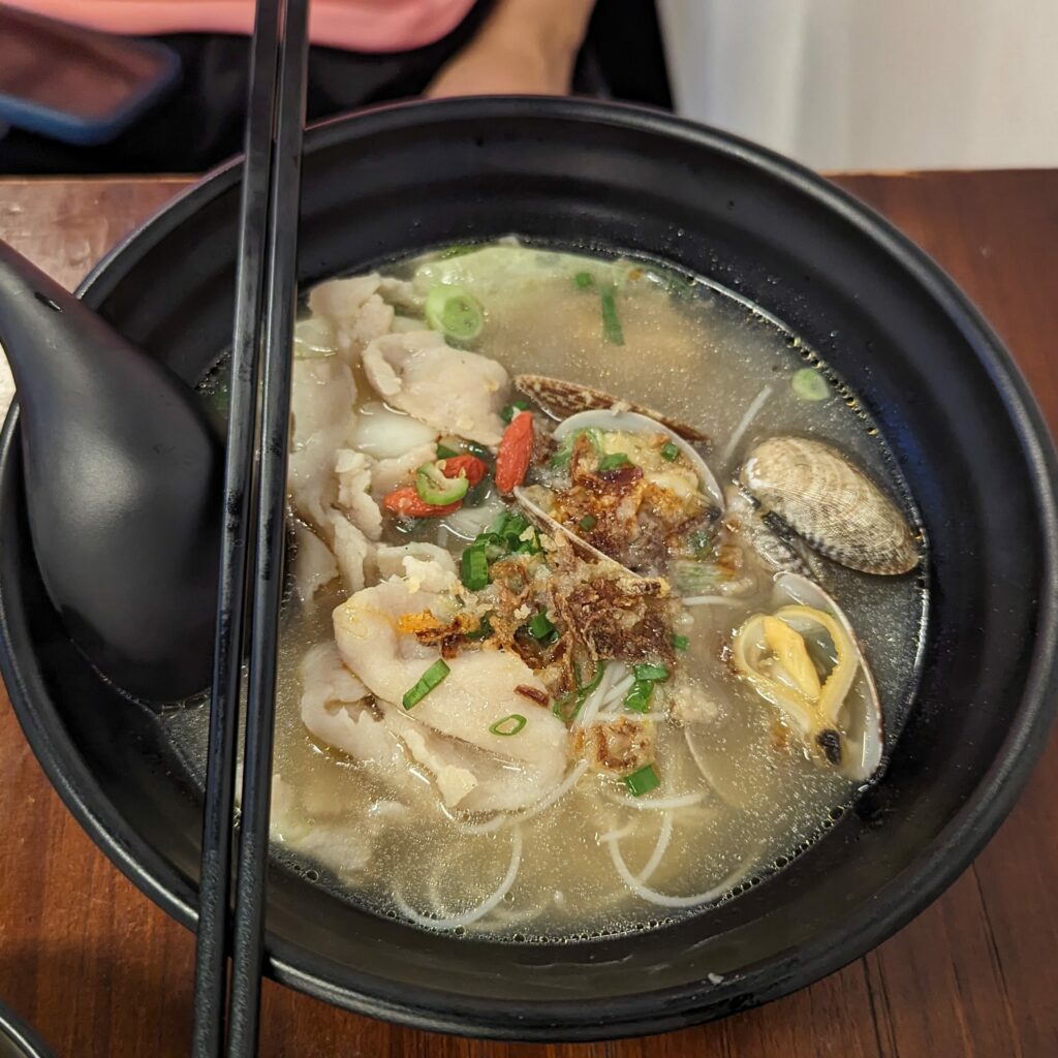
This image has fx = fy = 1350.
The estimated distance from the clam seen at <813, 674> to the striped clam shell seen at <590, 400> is seven centimetres.
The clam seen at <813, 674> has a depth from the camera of twenty-five centimetres.
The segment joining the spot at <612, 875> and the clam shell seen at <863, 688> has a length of six centimetres.
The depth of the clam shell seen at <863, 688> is twenty-five centimetres.
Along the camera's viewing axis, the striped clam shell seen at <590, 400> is twenty-seven centimetres out.
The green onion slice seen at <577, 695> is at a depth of twenty-five centimetres.
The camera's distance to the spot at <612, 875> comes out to twenty-four centimetres.
